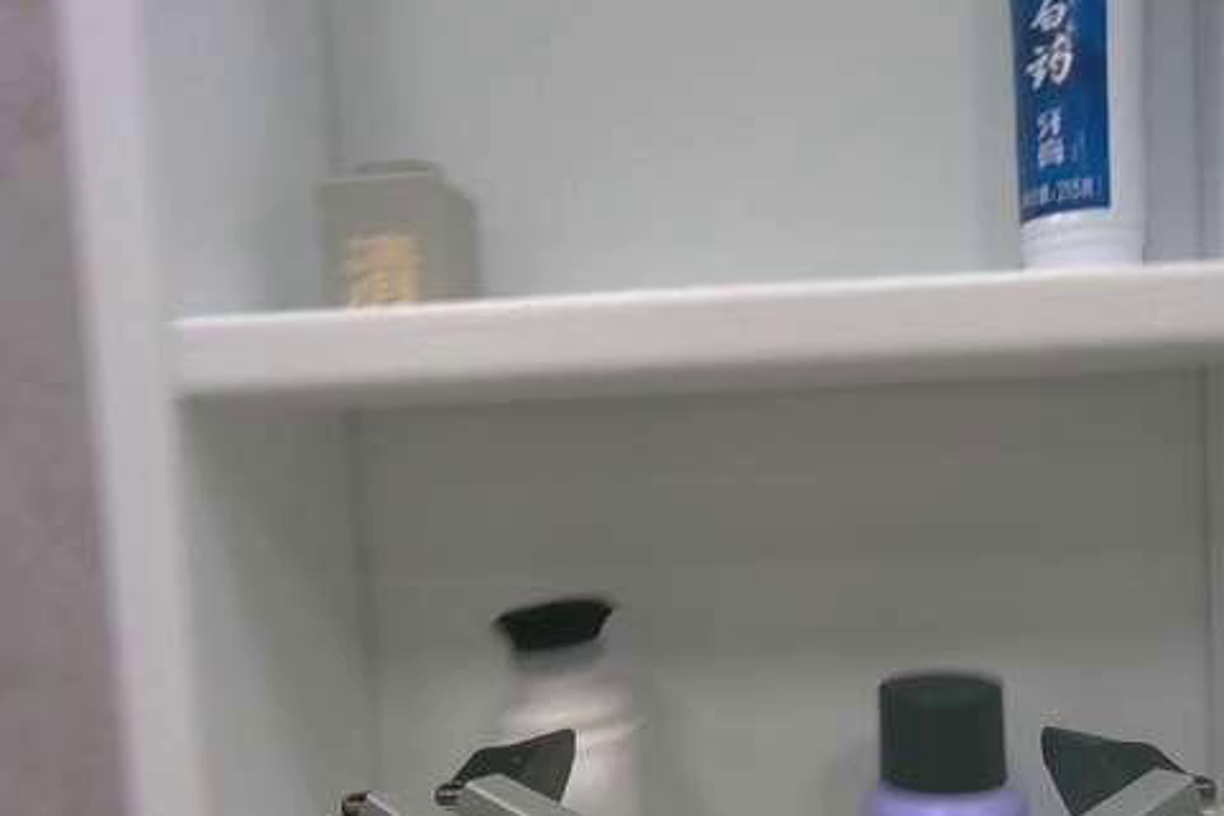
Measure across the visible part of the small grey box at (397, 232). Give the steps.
True span ≈ 4.1 cm
Edges: (323, 238), (478, 226)
Span in pixels = √((478 − 323)² + (238 − 226)²) = 155 px
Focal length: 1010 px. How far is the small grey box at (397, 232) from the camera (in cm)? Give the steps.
Depth = focal length × true span / span in pixels = 1010 × 4.1 / 155 = 26.7 cm
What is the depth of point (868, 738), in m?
0.319
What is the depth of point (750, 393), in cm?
31.5
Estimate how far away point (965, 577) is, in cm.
31.6
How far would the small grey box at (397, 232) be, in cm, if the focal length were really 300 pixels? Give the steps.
Depth = focal length × true span / span in pixels = 300 × 4.1 / 155 = 7.9 cm
